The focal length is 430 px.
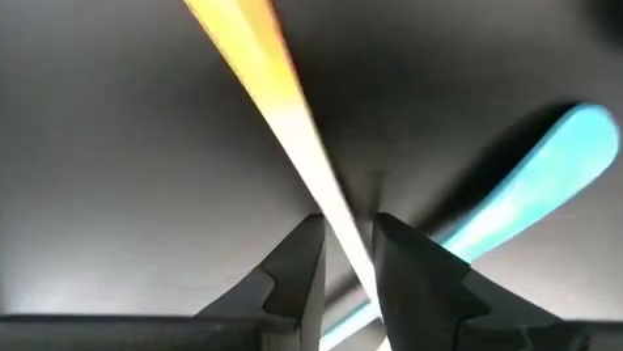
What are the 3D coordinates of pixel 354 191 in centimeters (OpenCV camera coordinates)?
(1.2, 0.5, 12.2)

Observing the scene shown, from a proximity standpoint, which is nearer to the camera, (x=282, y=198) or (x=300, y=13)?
(x=300, y=13)

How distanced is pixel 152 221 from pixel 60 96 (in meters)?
0.045

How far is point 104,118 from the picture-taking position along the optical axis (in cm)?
11.5

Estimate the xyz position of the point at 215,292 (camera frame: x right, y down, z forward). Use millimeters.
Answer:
(-33, 39, 144)

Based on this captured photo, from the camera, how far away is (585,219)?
0.408 feet

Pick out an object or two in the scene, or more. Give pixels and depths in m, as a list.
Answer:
- light-blue spoon (539, 172): 0.104 m
- orange handle (227, 7): 0.093 m

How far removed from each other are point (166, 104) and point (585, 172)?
0.354 feet

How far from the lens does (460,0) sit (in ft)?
0.315

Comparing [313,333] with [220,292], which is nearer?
[313,333]

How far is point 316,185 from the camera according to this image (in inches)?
4.53

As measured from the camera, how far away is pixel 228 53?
9.9 centimetres

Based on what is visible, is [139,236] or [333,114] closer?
[333,114]

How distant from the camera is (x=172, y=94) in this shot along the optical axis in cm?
11.0

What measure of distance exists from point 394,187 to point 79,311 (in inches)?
4.68

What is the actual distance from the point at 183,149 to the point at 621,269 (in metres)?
0.137

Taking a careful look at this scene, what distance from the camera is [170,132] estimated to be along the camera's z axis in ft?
0.380

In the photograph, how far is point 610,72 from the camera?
0.103m
